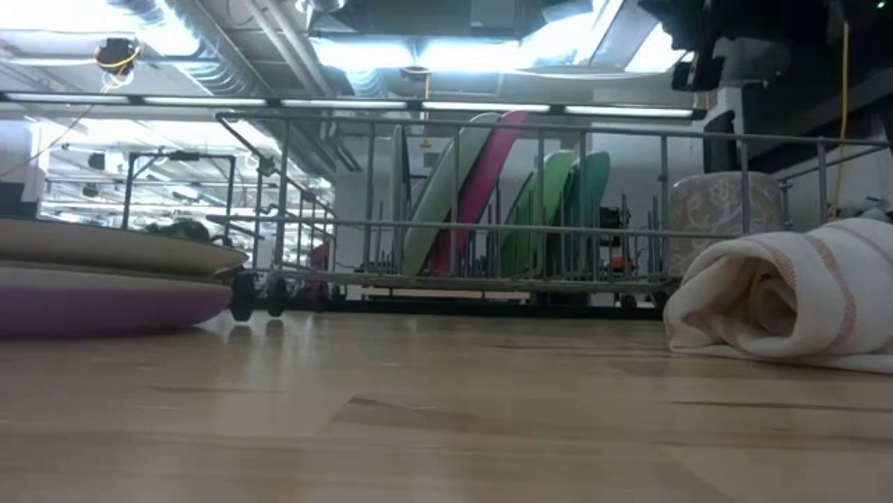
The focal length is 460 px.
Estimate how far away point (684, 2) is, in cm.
51.9
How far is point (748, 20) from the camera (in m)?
0.46
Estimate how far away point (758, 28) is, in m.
0.47
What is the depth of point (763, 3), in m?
0.45
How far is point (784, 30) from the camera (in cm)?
47.7
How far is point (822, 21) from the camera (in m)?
0.47
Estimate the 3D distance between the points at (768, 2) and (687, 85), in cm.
10.1
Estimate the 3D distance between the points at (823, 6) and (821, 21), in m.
0.01
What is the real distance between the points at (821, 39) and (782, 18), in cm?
5.4
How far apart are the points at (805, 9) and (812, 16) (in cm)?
1.3
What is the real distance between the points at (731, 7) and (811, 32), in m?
0.10
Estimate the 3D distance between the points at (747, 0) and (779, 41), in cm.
8.6
